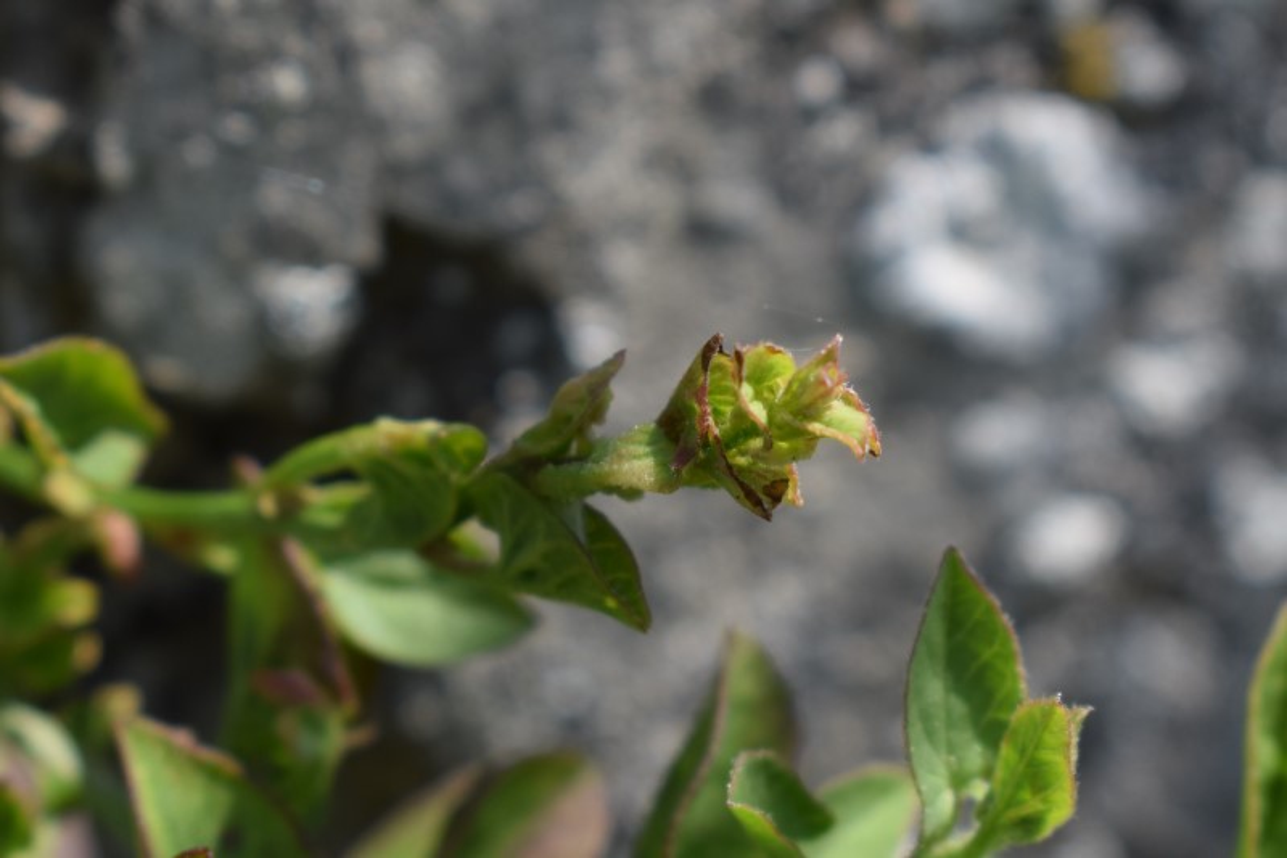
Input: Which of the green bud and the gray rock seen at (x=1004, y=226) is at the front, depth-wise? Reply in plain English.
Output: Closer: the green bud
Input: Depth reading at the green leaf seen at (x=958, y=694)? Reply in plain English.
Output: Roughly 153 mm from the viewpoint.
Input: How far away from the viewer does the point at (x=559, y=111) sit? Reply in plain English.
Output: Maybe 210 mm.
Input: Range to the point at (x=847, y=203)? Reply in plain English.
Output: Looks like 226 mm.
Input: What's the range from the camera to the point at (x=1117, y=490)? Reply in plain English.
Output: I'd estimate 230 mm.
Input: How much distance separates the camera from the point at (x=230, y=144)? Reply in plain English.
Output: It's 200 mm away.
